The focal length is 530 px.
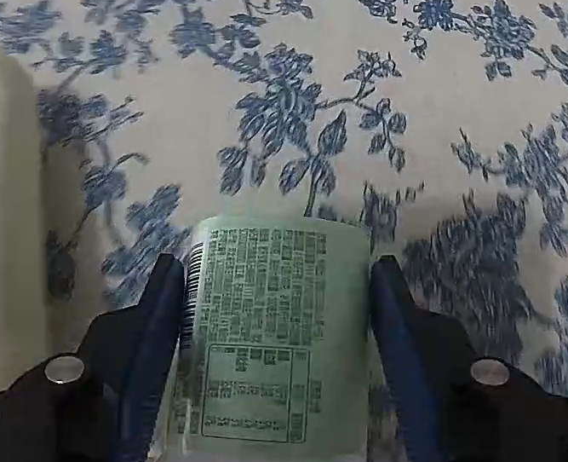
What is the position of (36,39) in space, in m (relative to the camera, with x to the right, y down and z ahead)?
(-0.121, -0.089, 0.222)

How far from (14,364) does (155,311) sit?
0.160 ft

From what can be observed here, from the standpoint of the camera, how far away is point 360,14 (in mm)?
219

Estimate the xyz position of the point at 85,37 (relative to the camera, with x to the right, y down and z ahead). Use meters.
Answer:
(-0.094, -0.088, 0.221)

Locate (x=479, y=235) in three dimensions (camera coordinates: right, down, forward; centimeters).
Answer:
(7.1, 0.3, 18.3)

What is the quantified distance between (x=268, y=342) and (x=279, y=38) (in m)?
0.148

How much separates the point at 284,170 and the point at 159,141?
5.1 centimetres

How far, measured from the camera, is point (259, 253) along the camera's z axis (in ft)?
0.406

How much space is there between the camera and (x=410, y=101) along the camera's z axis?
0.202 metres

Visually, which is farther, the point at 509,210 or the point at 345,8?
the point at 345,8

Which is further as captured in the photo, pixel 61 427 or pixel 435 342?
pixel 435 342

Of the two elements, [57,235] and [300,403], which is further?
[57,235]

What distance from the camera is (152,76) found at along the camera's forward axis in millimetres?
211

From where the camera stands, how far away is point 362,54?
0.693 feet

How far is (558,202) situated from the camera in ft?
0.608

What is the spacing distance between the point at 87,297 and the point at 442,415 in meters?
0.140

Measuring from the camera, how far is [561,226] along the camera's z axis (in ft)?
0.598

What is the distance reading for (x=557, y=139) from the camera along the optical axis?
0.194 meters

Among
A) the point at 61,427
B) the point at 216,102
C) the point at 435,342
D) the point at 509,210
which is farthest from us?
the point at 216,102

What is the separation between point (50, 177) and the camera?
197 mm

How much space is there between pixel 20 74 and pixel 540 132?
0.667 ft

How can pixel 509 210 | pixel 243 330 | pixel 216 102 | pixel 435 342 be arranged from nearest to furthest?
pixel 435 342 < pixel 243 330 < pixel 509 210 < pixel 216 102

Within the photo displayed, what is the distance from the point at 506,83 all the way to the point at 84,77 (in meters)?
0.185
